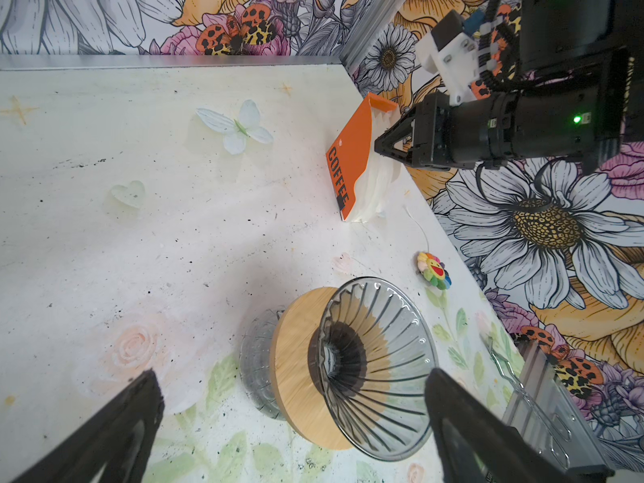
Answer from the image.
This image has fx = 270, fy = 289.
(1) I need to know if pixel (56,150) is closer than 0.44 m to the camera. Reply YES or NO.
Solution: YES
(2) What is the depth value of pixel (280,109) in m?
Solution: 0.469 m
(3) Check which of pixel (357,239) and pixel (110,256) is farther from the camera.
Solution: pixel (357,239)
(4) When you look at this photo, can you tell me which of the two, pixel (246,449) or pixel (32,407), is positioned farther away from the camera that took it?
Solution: pixel (246,449)
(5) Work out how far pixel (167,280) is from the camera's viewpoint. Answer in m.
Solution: 0.284 m
